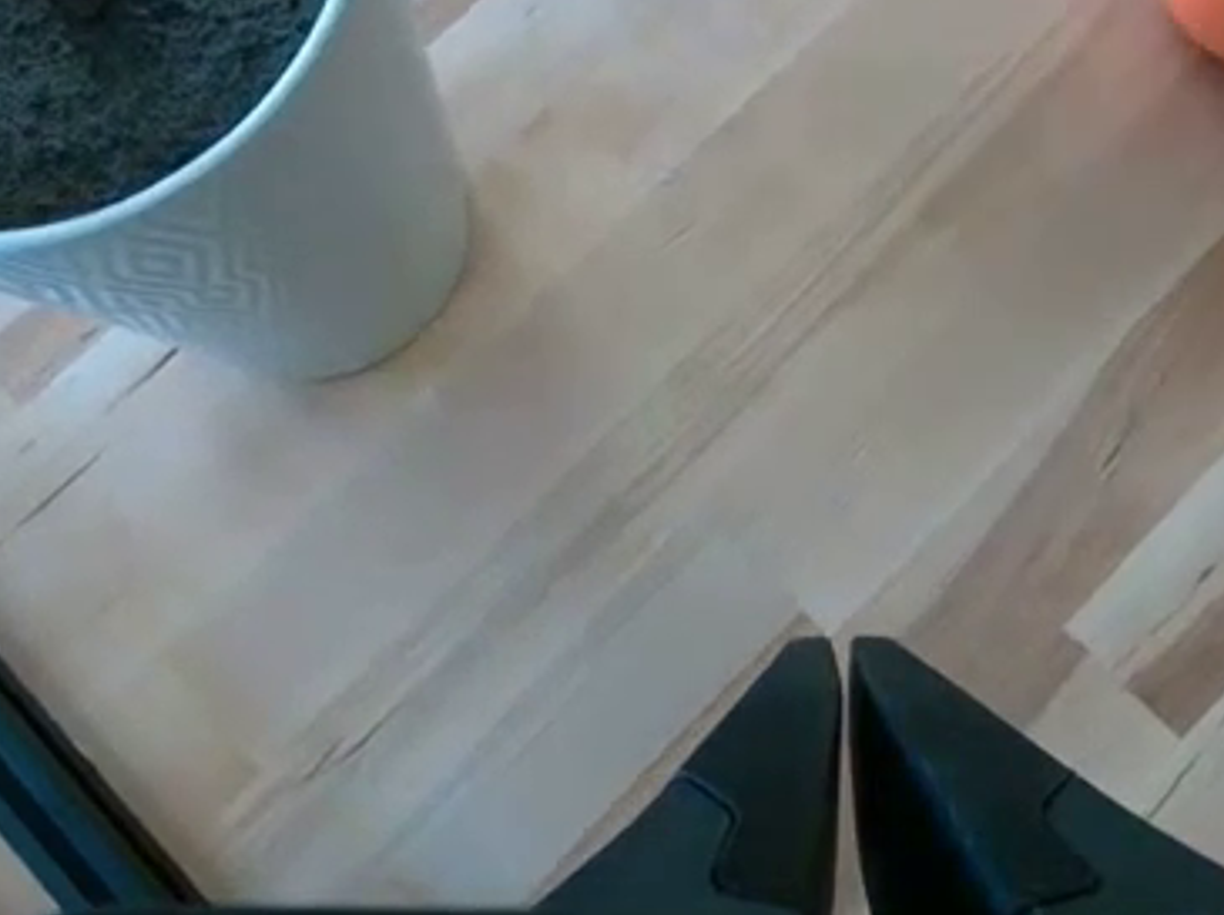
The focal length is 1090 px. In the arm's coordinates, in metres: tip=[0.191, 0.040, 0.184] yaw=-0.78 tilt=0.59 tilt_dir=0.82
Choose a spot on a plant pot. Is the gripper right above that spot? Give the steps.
Plant pot: at (280, 256)
Where the gripper would land: (806, 738)
Error right in the picture ~ -0.112 m
Error up in the picture ~ 0.099 m
Picture right, in the arm's axes = (cos(yaw), sin(yaw)) = (cos(-0.78), sin(-0.78)) = (0.711, -0.703)
Picture up, in the arm's axes = (-sin(yaw), cos(yaw)) = (0.703, 0.711)
Move = error right * picture right + error up * picture up = -0.112 * (0.711, -0.703) + 0.099 * (0.703, 0.711) = (-0.010, 0.149) m
Goal = tip + move = (0.191, 0.040) + (-0.010, 0.149) = (0.181, 0.189) m
Length of the move = sqrt((-0.010)**2 + 0.149**2) = 0.149 m
Lined up (within 0.02 m)? 0.149 >= 0.02, so no
